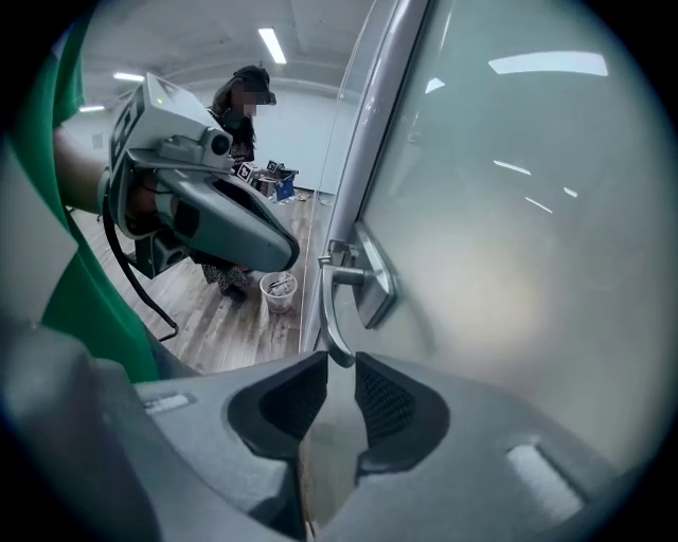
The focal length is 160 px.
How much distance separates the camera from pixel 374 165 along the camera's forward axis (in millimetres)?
223

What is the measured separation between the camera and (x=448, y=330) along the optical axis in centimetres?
9.8

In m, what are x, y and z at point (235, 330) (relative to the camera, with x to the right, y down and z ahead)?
(-0.794, 0.454, 1.036)

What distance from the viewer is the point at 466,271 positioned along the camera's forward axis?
92 millimetres

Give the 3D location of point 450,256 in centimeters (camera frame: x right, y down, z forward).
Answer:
(8.2, -1.0, 10.7)

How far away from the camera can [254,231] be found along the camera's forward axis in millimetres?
84

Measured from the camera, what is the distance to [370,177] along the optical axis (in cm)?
23.5

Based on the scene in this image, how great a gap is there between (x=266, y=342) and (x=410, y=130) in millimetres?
1291

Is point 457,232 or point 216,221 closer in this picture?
point 216,221

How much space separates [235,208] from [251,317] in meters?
1.307

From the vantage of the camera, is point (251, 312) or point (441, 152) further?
point (251, 312)

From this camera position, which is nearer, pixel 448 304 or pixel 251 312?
pixel 448 304

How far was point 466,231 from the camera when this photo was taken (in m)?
0.094

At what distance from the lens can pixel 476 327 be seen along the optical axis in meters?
0.079

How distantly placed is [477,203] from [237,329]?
4.551 ft

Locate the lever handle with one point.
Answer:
(332, 308)

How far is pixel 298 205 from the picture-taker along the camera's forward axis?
107.02 inches

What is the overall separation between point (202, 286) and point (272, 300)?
2.547ft
